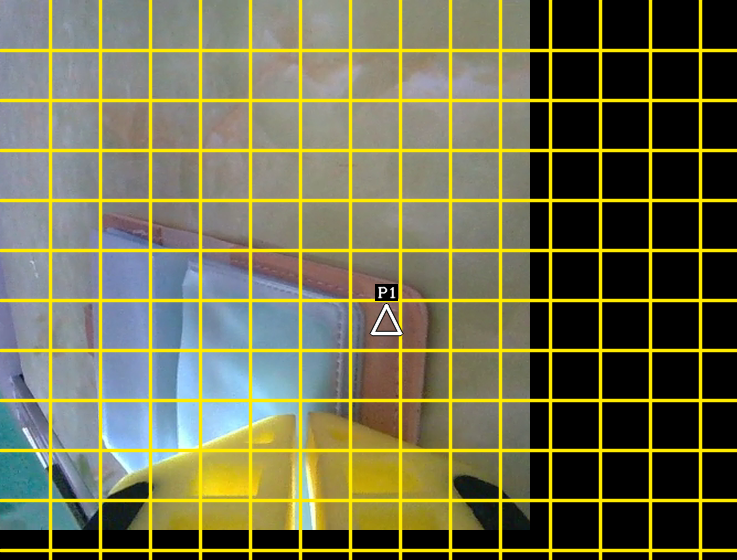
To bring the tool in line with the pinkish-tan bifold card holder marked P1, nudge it right.
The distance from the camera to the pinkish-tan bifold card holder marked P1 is 82 mm.
